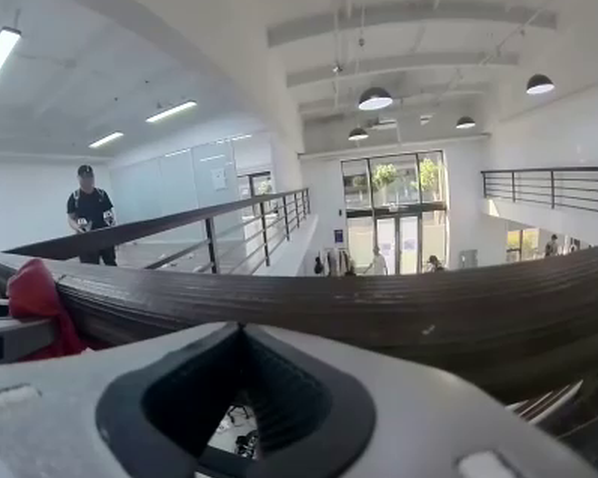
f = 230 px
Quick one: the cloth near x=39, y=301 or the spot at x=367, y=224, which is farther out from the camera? the spot at x=367, y=224
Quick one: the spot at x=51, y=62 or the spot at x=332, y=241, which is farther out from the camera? the spot at x=332, y=241
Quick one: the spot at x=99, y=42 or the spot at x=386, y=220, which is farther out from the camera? the spot at x=386, y=220
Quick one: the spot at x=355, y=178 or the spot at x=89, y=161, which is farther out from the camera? the spot at x=355, y=178
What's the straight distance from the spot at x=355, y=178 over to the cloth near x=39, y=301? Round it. about 7.7 m
